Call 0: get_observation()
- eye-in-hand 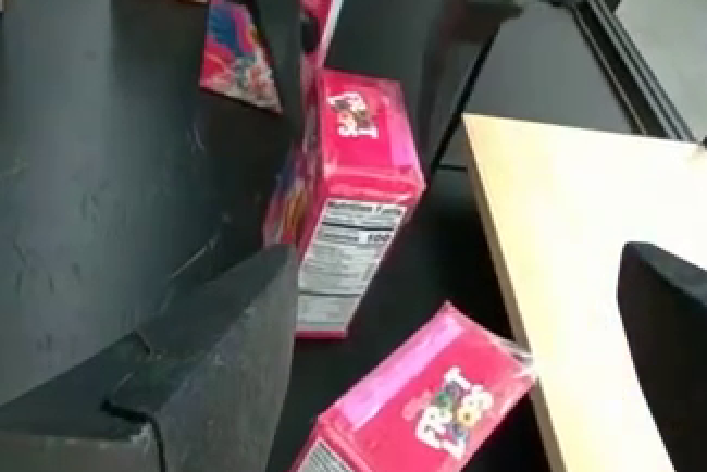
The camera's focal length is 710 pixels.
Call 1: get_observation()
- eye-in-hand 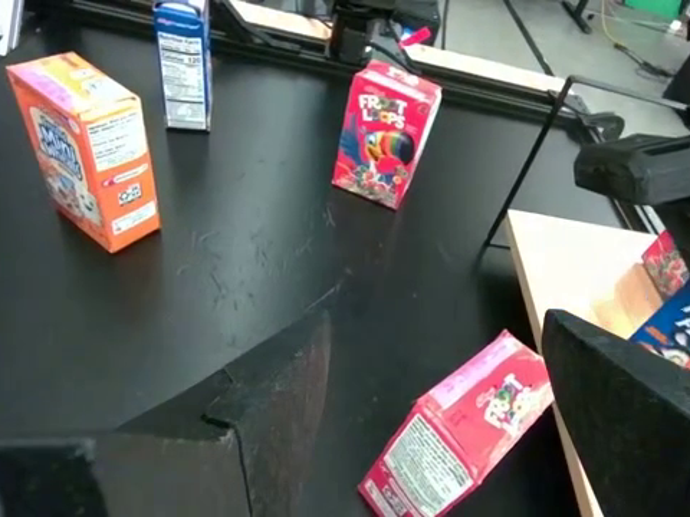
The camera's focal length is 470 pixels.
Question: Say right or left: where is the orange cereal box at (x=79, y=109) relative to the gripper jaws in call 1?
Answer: left

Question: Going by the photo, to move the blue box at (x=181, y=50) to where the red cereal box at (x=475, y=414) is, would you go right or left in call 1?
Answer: right

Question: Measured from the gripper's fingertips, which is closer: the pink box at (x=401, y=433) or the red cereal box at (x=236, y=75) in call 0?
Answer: pink box

